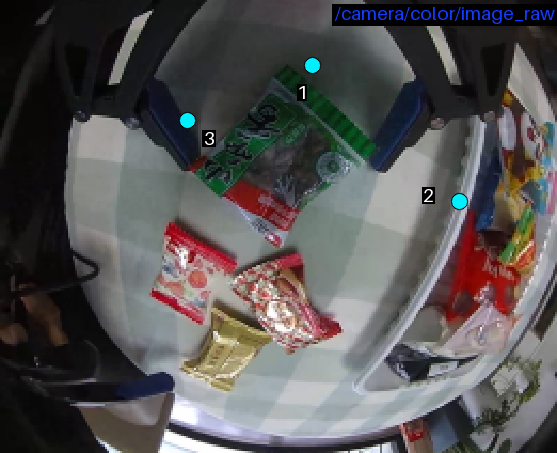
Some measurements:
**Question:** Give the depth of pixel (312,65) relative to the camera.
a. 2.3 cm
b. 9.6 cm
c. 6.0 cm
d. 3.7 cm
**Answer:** b

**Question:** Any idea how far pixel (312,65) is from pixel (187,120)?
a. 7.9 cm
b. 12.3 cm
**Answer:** a

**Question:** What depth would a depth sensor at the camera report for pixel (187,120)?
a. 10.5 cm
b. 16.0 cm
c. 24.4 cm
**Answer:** a

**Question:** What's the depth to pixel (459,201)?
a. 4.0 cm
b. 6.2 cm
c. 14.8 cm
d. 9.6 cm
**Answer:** d

